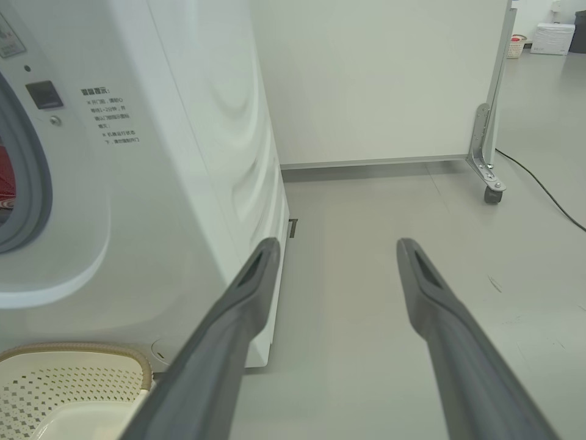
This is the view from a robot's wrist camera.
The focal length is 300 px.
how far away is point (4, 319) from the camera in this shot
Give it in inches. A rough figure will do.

17 inches

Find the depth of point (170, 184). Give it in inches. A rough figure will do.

11 inches

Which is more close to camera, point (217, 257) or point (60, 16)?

Point (60, 16)

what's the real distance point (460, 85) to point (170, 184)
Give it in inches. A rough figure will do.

31 inches

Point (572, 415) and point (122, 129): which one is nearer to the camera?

Point (122, 129)

